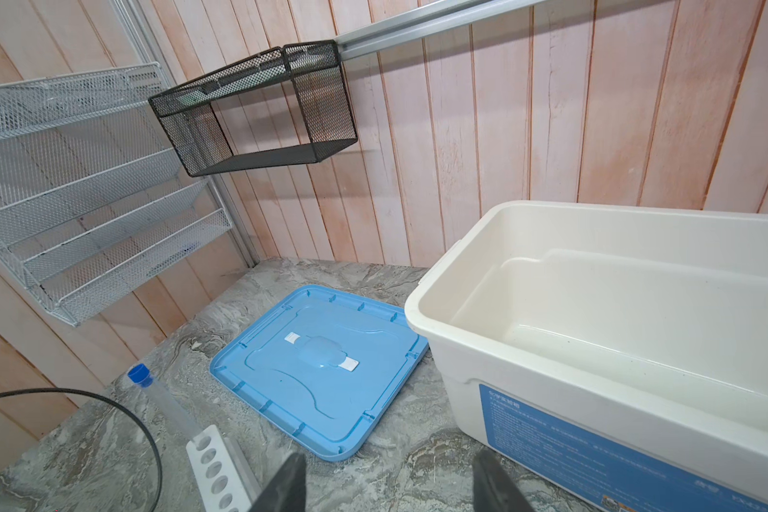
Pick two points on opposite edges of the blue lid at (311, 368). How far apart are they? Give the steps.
True span ≈ 24.6 cm
Edge pixels: (272, 422), (365, 298)
Span in the image = √((365 − 272)² + (422 − 298)²) = 155 px
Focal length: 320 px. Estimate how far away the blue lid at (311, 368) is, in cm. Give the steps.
Distance from the camera = focal length × true span ÷ span in the image = 320 × 24.6 ÷ 155 = 50.8 cm
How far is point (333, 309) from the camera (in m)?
0.608
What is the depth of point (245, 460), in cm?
40.7
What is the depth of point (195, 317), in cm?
71.8
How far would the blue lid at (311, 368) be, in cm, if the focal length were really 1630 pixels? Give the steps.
Distance from the camera = focal length × true span ÷ span in the image = 1630 × 24.6 ÷ 155 = 258.7 cm
